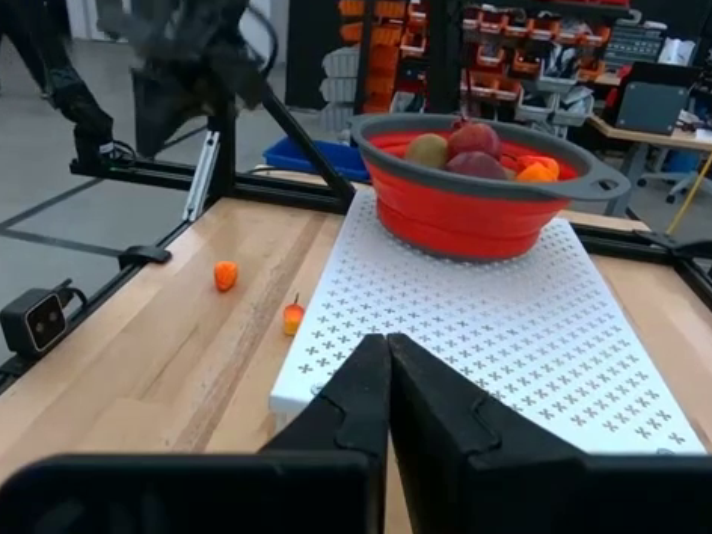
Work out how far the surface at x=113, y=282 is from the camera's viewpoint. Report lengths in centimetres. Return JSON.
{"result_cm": 55.7}
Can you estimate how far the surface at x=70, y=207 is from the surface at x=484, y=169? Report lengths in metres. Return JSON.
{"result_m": 2.976}
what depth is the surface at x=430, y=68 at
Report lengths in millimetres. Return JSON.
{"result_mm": 672}
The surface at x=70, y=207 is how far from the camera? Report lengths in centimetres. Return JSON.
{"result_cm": 275.6}
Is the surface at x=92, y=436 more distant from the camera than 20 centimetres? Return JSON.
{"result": true}
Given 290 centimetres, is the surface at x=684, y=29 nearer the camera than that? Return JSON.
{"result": false}
